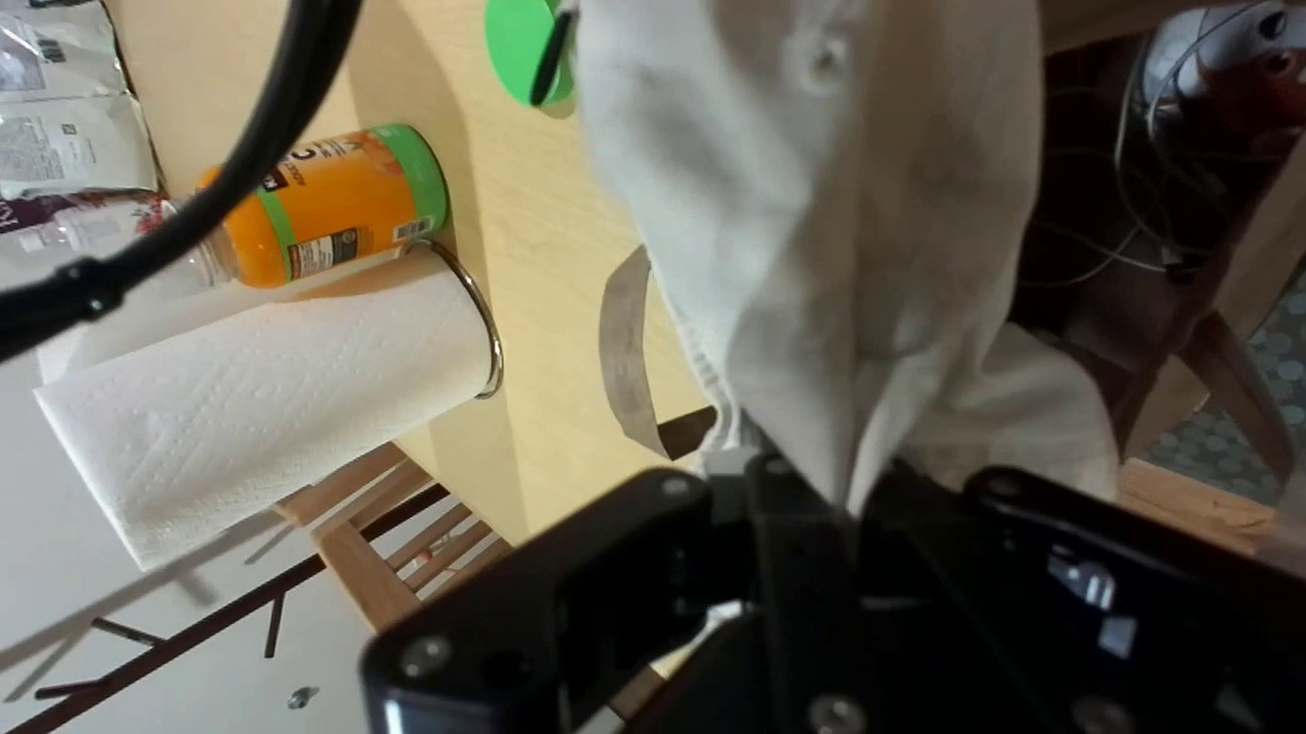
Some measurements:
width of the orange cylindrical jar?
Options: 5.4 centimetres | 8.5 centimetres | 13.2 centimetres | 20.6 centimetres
8.5 centimetres
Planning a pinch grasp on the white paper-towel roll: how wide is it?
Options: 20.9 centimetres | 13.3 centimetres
13.3 centimetres
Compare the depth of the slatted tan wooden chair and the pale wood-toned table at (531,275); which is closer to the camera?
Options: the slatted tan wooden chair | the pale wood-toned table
the pale wood-toned table
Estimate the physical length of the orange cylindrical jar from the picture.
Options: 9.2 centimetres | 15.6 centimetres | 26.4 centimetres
15.6 centimetres
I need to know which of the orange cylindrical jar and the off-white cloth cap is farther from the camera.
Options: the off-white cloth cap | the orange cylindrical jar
the orange cylindrical jar
